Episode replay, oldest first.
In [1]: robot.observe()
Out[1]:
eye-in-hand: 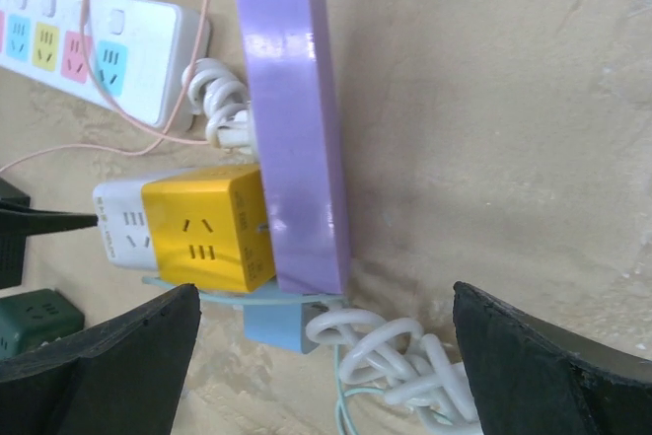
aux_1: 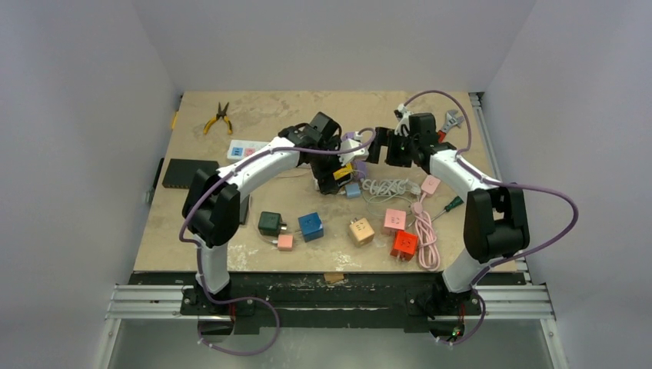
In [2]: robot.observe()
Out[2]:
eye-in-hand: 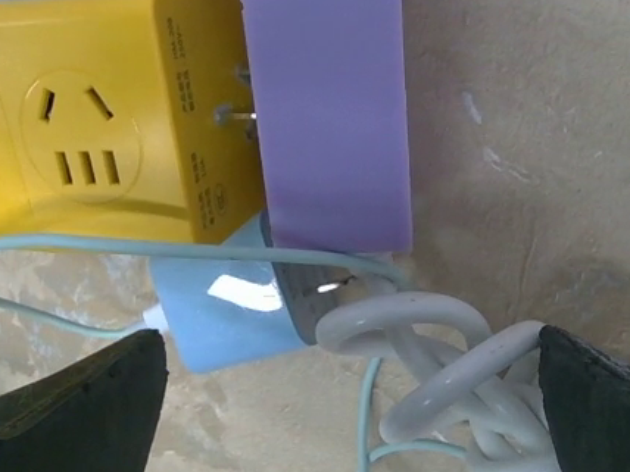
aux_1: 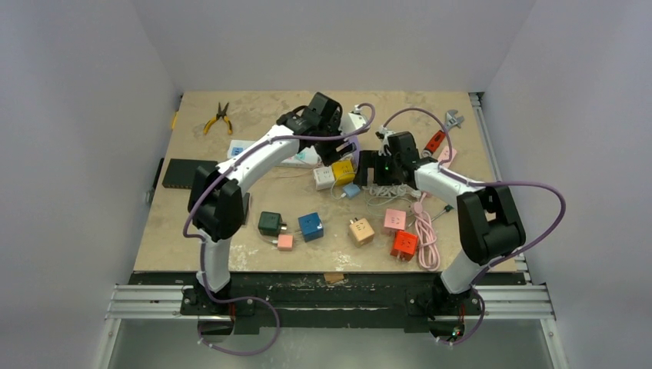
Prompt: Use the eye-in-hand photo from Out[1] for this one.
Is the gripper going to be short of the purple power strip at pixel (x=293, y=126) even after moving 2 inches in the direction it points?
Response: yes

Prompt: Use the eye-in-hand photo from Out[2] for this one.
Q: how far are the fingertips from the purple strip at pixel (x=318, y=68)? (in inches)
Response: 2.5 inches

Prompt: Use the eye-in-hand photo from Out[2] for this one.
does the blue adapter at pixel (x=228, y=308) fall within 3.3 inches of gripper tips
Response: yes

